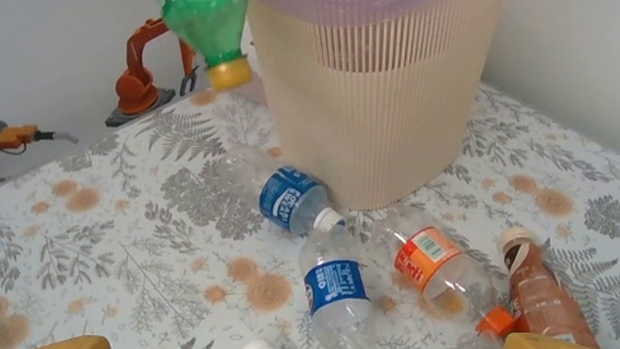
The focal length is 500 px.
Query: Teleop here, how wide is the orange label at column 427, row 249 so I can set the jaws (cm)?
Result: The orange label at column 427, row 249 is roughly 5.1 cm across.
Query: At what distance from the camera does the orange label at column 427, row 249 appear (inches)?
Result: From where the picture was taken, the orange label at column 427, row 249 is about 18.4 in away.
